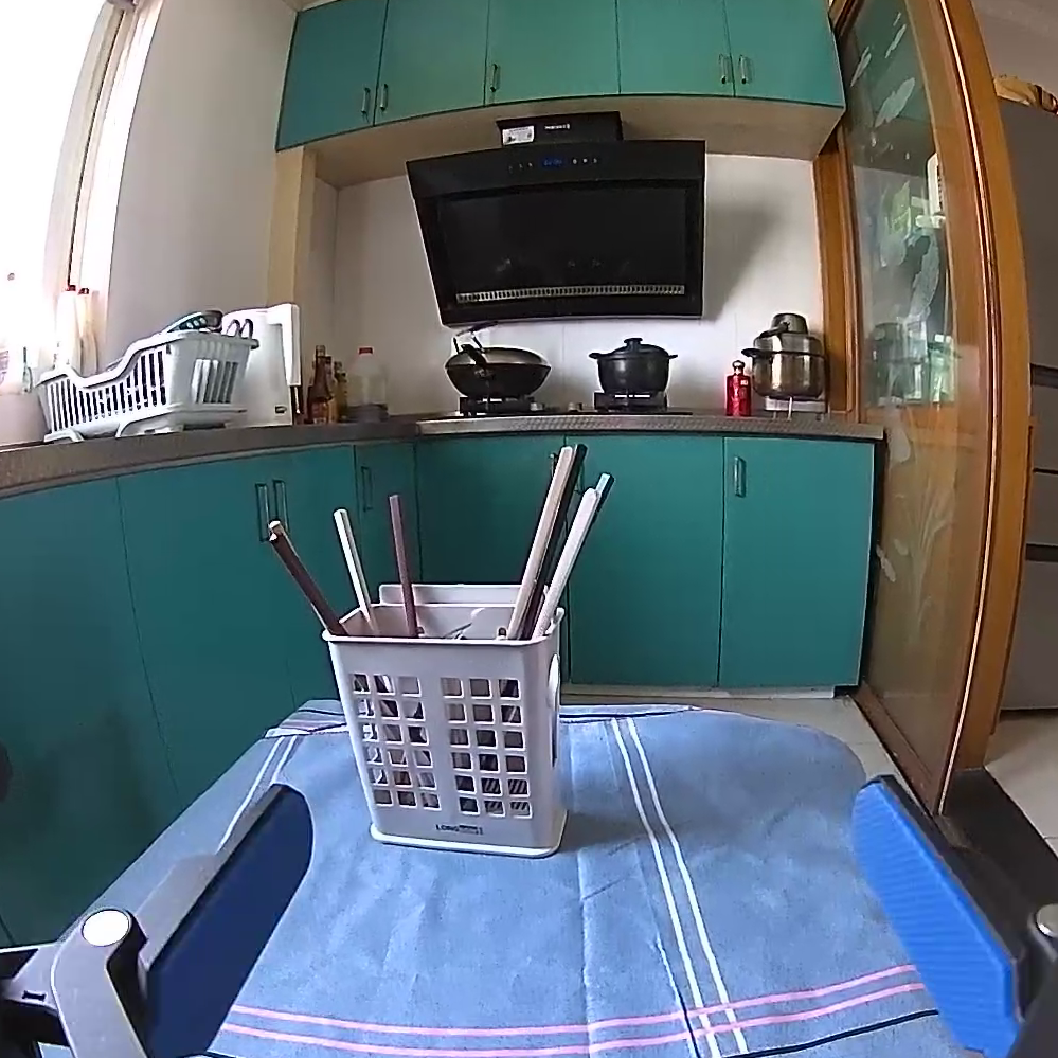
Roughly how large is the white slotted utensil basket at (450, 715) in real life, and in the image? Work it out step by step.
True size ≈ 18.5 cm
Opposite edges: (443, 585), (446, 848)
Apparent size = √((446 − 443)² + (848 − 585)²) = 263 px
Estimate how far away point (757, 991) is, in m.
0.292
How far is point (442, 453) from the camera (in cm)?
174.5
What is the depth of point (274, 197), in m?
1.659
